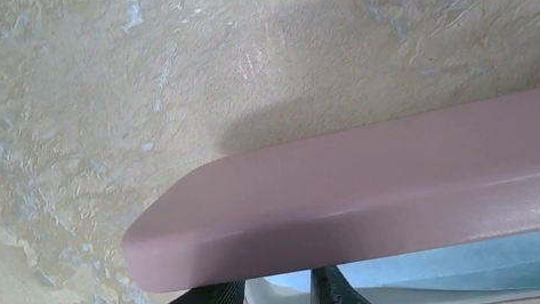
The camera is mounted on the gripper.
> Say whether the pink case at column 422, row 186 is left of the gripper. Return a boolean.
false
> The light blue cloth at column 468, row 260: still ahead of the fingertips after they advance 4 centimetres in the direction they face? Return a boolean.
false
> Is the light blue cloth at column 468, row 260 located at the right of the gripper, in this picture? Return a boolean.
true
